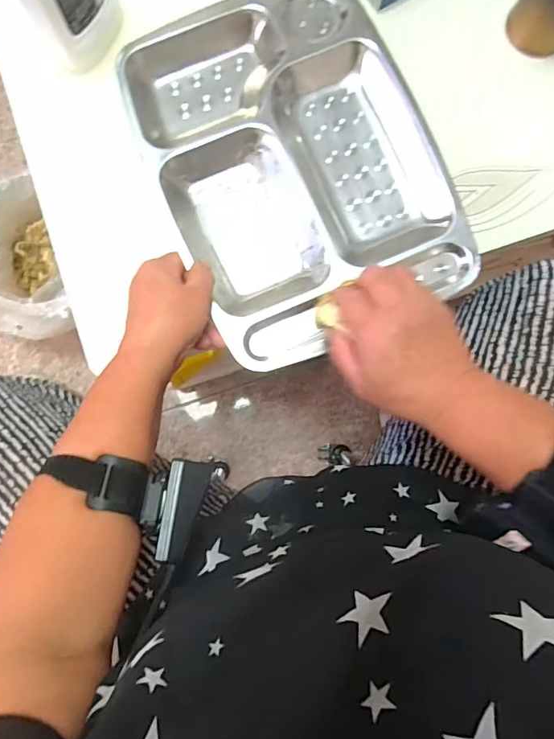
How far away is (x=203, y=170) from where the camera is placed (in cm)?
44.0

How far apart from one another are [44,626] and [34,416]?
0.204 metres

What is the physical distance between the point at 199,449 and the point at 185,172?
0.525 meters

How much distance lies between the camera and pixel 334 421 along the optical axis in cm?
85.9

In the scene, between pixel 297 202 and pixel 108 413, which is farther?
pixel 297 202

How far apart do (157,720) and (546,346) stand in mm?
394

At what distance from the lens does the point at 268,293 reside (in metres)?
0.434

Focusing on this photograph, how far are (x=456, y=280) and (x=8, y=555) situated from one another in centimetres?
40.3

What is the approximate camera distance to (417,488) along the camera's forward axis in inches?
17.94

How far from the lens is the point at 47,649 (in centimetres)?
26.0

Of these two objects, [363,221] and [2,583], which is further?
[363,221]

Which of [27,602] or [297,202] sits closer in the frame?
[27,602]

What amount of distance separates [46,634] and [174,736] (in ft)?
0.326

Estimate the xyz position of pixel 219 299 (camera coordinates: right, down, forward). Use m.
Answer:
(-0.052, -0.062, 0.422)

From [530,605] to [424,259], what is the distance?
0.934ft

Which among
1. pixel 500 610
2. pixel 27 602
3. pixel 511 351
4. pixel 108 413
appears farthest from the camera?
pixel 511 351

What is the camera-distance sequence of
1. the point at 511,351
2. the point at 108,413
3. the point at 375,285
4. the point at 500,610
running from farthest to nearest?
1. the point at 511,351
2. the point at 375,285
3. the point at 108,413
4. the point at 500,610

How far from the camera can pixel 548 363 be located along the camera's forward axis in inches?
16.64

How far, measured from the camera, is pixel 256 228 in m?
0.448

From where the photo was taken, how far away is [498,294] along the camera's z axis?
476 millimetres

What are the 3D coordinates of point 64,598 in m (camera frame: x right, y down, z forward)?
(-0.122, 0.131, 0.274)

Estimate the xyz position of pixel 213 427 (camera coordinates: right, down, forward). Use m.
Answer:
(-0.114, 0.102, 0.852)

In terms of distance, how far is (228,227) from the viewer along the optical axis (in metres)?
0.448
